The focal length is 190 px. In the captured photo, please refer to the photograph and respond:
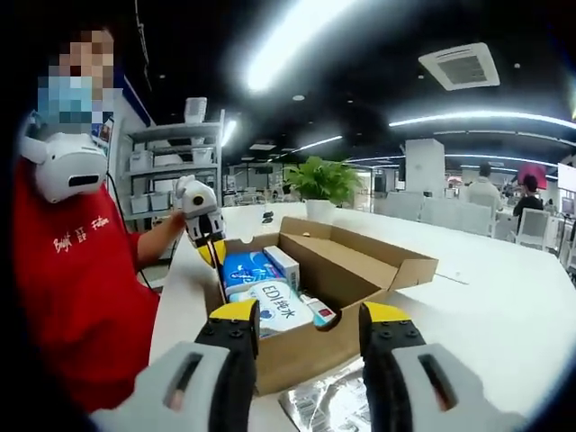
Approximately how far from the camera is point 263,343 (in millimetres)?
117

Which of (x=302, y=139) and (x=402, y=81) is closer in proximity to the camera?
(x=402, y=81)

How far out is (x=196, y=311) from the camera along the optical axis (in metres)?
0.252

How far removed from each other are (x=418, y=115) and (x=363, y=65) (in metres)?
1.878

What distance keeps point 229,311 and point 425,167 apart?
4821 mm

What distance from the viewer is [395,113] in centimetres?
317.9

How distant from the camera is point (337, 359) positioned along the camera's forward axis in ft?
0.541

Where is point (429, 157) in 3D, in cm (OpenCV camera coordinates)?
(298.6, -143.1, 355.6)

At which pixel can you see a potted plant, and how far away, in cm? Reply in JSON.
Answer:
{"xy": [322, 184], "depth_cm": 83.4}

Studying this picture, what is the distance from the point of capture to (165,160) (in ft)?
8.877

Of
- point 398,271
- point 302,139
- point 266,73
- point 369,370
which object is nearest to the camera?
point 369,370

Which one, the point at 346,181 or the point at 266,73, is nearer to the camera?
the point at 346,181

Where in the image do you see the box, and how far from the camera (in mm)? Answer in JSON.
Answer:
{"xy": [288, 355], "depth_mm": 130}

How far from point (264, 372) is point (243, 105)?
12.741ft

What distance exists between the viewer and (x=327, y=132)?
4413 millimetres

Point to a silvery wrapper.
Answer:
(328,400)

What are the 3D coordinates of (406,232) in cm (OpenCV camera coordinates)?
(47.1, 6.2, 76.8)

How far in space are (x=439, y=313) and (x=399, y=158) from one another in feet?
17.422

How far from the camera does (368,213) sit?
134.2cm

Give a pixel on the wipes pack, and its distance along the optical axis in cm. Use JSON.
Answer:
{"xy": [270, 301], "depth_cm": 20.9}

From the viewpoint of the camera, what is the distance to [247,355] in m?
0.063
